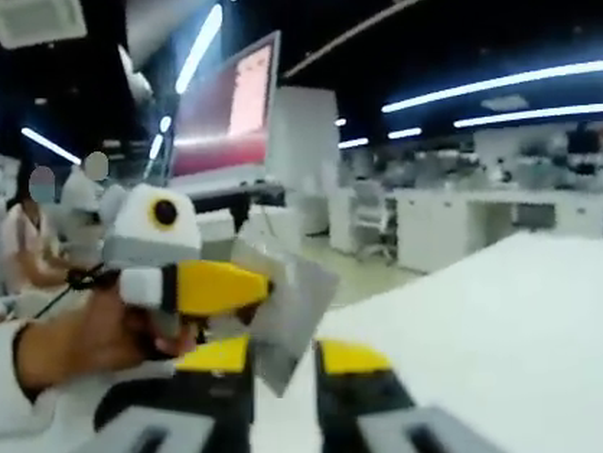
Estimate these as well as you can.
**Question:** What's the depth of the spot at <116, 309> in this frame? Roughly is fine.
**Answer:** approx. 0.2 m

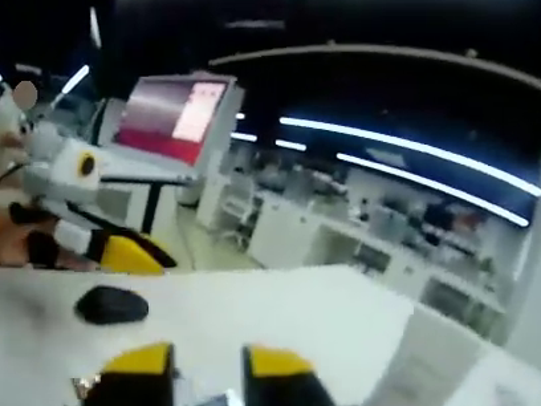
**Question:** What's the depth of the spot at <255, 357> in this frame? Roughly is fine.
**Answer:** approx. 0.1 m

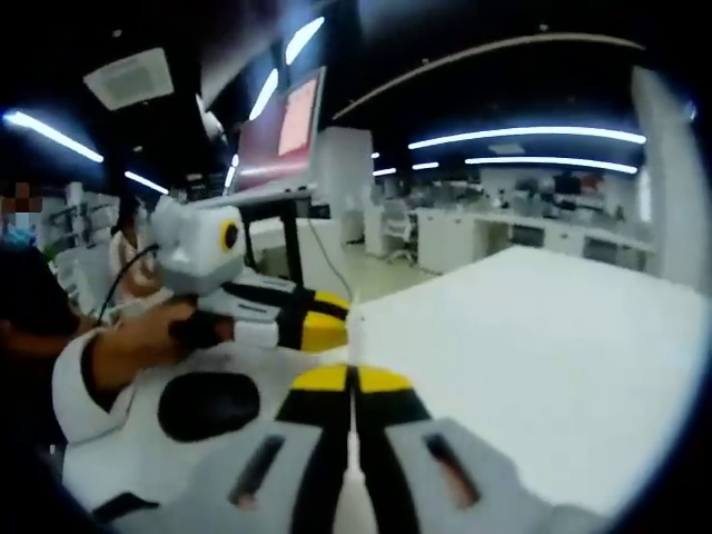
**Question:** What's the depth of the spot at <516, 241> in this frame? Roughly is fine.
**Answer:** approx. 2.4 m

